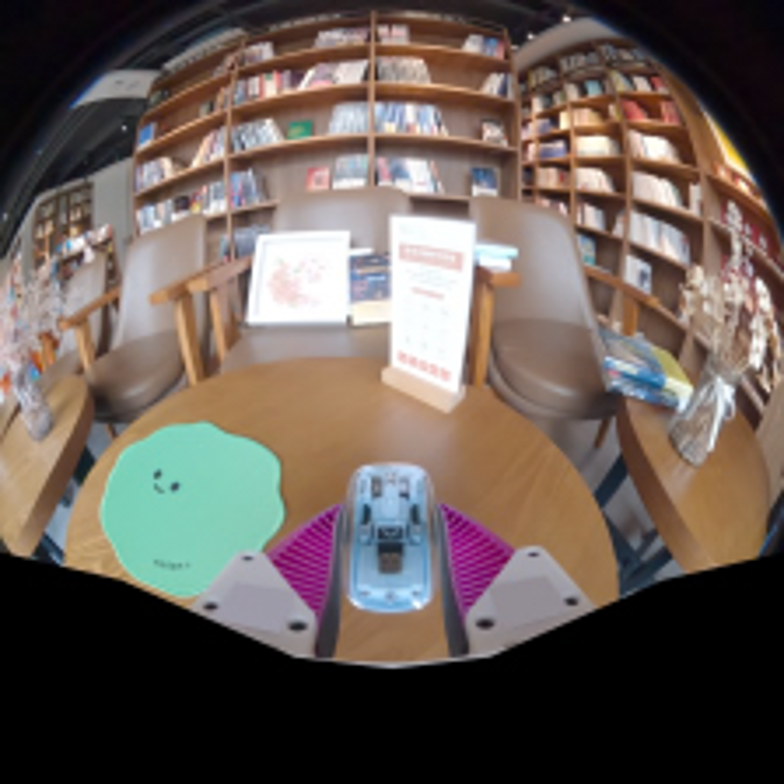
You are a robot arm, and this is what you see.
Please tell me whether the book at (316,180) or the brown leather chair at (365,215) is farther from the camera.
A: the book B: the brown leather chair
A
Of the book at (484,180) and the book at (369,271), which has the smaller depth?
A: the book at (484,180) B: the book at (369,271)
B
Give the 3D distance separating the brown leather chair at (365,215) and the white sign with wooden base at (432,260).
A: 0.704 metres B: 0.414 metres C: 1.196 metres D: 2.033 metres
A
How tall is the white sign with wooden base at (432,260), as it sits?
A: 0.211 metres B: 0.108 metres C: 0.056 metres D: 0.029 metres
A
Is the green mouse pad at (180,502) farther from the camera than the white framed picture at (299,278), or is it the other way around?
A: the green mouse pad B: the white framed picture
B
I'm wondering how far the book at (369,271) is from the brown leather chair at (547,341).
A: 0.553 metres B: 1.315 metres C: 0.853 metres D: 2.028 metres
A
